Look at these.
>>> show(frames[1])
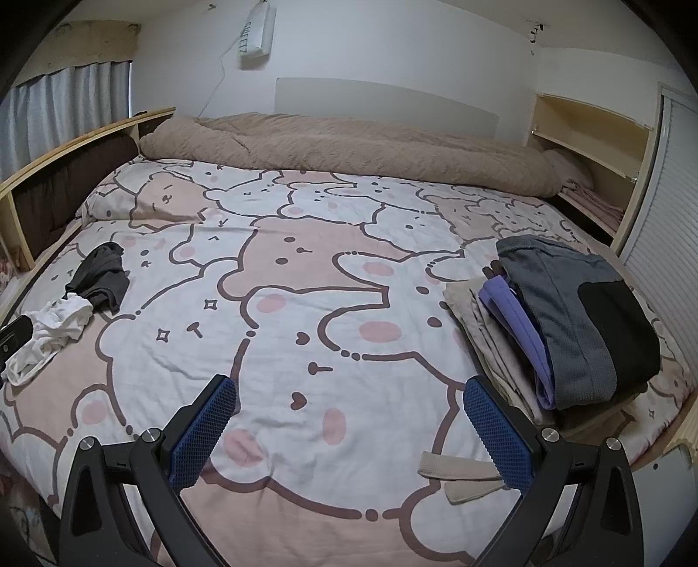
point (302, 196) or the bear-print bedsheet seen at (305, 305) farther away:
point (302, 196)
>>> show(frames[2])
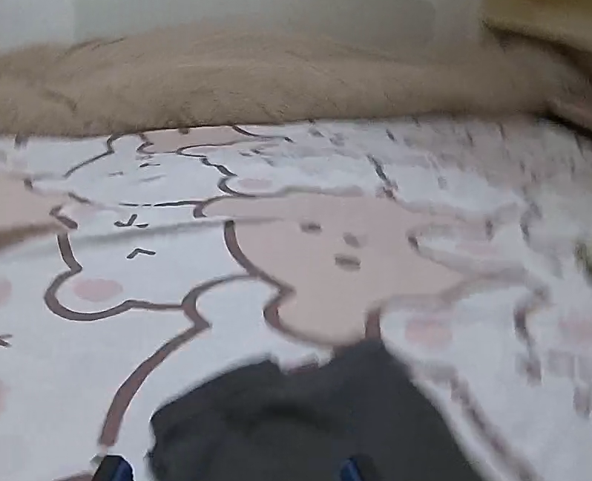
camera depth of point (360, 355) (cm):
30
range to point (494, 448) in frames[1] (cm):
8
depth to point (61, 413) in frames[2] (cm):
24
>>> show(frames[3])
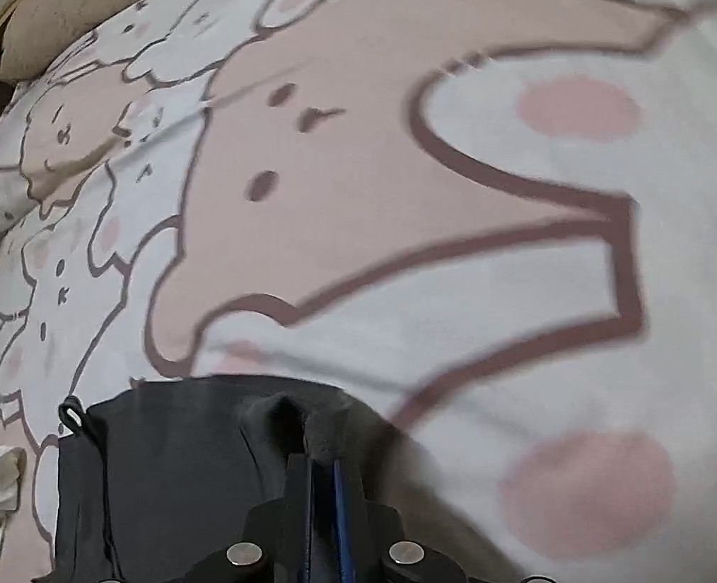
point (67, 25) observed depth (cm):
61
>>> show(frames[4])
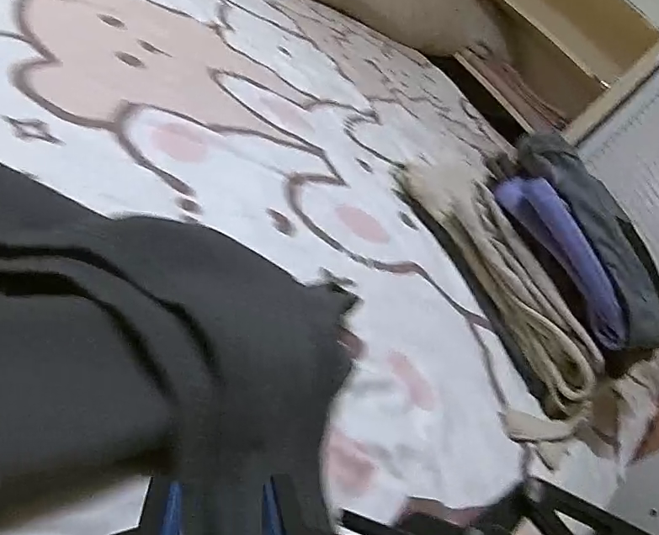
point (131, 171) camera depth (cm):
29
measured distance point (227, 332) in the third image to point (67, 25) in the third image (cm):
85
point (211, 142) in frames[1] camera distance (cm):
81
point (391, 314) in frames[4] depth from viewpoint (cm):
37
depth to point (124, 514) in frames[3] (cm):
22
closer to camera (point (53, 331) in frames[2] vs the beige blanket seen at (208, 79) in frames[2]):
point (53, 331) in frames[2]
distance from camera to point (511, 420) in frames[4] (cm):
38
